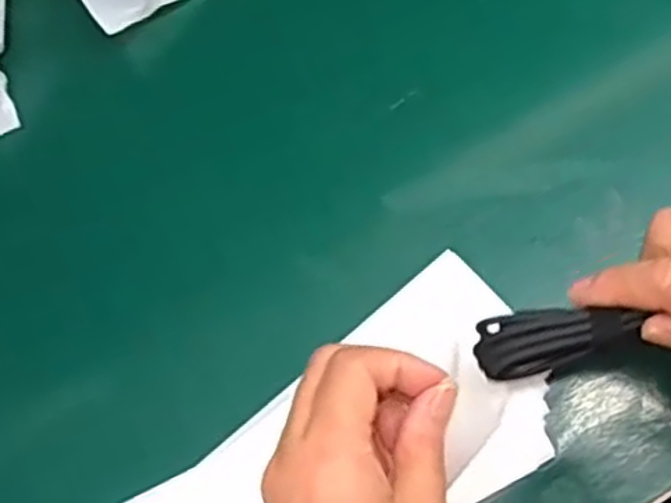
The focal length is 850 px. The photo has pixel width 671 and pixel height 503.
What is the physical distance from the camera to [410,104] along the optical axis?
0.412 m

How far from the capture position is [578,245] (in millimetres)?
379

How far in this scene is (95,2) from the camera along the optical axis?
0.432 meters

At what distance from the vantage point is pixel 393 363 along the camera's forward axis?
326mm

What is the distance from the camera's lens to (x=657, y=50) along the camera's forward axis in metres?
0.397

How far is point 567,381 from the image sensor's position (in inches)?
14.24

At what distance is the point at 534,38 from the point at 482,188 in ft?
0.279

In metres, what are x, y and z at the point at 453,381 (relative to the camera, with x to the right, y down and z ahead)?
(0.047, 0.051, 0.335)

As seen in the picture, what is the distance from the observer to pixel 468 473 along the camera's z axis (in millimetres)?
355

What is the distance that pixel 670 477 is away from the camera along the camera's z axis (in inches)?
13.56

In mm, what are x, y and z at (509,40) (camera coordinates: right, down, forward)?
(86, -105, 413)

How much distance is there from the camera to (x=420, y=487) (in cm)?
30.9

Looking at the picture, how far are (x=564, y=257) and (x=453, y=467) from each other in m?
0.111

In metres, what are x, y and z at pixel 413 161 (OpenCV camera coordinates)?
(0.038, -0.042, 0.401)
